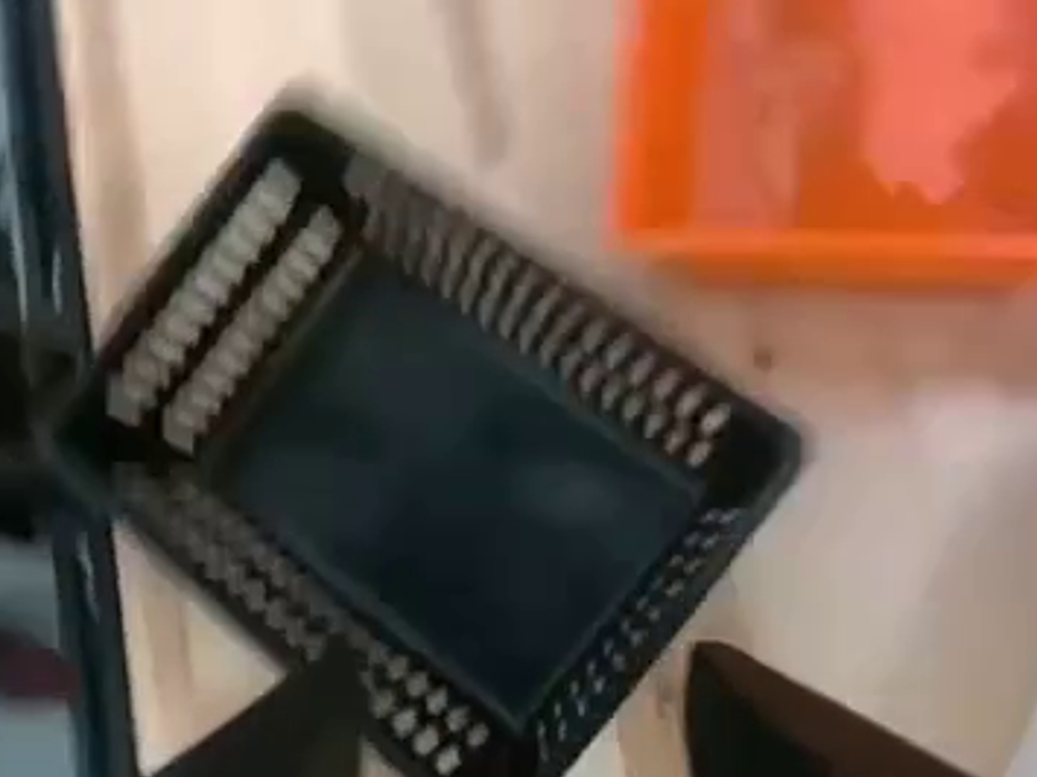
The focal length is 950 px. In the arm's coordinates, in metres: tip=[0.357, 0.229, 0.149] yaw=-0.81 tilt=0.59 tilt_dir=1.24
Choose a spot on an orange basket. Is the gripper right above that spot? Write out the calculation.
Orange basket: at (883, 138)
Spot straight below the gripper: (643, 676)
Gap right in the picture ≈ 0.070 m
Gap up in the picture ≈ 0.143 m
Picture right, in the arm's axes = (cos(yaw), sin(yaw)) = (cos(-0.81), sin(-0.81)) = (0.689, -0.724)
Picture up, in the arm's axes = (-sin(yaw), cos(yaw)) = (0.724, 0.689)
Move = gap right × picture right + gap up × picture up = 0.070 × (0.689, -0.724) + 0.143 × (0.724, 0.689) = (0.152, 0.048) m
New position = tip + move = (0.357, 0.229) + (0.152, 0.048) = (0.509, 0.277) m
Length of the move = √(0.152² + 0.048²) = 0.159 m
Lined up (within 0.02 m)? 0.159 ≥ 0.02, so no
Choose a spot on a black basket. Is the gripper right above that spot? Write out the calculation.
Black basket: at (448, 477)
Spot straight below the gripper: (643, 676)
Gap right in the picture ≈ -0.054 m
Gap up in the picture ≈ 0.058 m
Picture right, in the arm's axes = (cos(yaw), sin(yaw)) = (cos(-0.81), sin(-0.81)) = (0.689, -0.724)
Picture up, in the arm's axes = (-sin(yaw), cos(yaw)) = (0.724, 0.689)
Move = gap right × picture right + gap up × picture up = -0.054 × (0.689, -0.724) + 0.058 × (0.724, 0.689) = (0.005, 0.079) m
New position = tip + move = (0.357, 0.229) + (0.005, 0.079) = (0.362, 0.308) m
Length of the move = √(0.005² + 0.079²) = 0.079 m
Lined up (within 0.02 m)? 0.079 ≥ 0.02, so no
